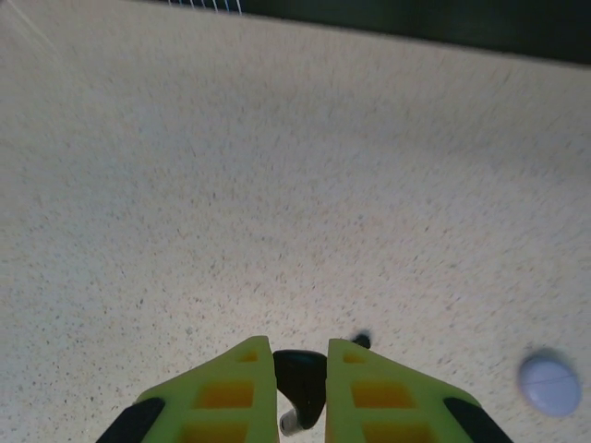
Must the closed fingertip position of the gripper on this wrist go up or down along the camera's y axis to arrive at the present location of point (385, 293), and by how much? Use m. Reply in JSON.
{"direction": "down", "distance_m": 0.037}

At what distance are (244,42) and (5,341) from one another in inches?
18.09

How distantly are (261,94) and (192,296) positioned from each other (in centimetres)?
26.3

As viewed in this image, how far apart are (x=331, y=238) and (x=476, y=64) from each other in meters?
0.293

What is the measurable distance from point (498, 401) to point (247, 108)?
420 mm

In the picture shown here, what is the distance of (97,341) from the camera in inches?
15.01

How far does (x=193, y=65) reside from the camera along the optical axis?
0.484m

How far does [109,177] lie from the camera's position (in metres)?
0.441

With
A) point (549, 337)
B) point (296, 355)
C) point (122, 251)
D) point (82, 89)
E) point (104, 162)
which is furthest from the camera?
point (82, 89)

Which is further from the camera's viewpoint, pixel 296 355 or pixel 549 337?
pixel 549 337

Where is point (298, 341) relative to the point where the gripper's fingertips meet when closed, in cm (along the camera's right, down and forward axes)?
(0.1, 8.3, 27.4)

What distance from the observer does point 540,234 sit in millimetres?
380

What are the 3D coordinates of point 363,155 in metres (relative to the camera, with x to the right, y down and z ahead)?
(0.078, -0.082, 0.424)

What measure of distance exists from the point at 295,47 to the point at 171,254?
0.312 m

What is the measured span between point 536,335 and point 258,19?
0.512 metres

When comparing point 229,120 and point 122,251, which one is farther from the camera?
point 229,120

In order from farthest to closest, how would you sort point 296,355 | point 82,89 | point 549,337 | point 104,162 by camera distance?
1. point 82,89
2. point 104,162
3. point 549,337
4. point 296,355

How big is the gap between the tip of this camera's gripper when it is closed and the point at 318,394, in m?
0.010

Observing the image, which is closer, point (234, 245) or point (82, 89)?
point (234, 245)

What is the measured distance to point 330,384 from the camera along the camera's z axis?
2.70 inches

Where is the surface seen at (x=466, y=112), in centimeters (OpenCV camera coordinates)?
(20.4, -13.6, 43.2)

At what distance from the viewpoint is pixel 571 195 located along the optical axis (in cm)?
39.1

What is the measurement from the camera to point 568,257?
371 mm

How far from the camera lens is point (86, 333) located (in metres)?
0.385

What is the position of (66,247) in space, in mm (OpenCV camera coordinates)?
(-268, 26, 417)

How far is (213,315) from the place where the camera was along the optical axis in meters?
0.381

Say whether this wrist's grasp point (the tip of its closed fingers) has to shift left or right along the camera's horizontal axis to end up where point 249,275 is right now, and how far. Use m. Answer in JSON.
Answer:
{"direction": "left", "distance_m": 0.052}
